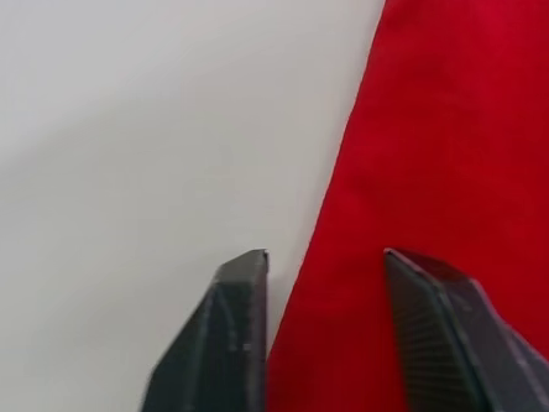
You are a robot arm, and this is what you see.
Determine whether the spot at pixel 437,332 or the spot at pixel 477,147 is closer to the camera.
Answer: The spot at pixel 437,332 is closer.
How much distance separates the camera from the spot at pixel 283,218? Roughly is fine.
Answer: Close to 12 centimetres.
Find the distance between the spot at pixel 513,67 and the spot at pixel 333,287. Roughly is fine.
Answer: It's about 7 centimetres.
